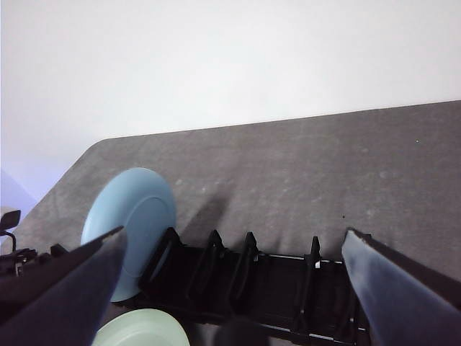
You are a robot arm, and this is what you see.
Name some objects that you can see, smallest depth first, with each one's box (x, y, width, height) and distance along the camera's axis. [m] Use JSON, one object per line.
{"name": "black dish rack", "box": [118, 228, 252, 118], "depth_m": 0.401}
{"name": "blue plate", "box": [81, 168, 95, 134], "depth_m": 0.449}
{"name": "light green plate", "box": [92, 309, 97, 37], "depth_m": 0.497}

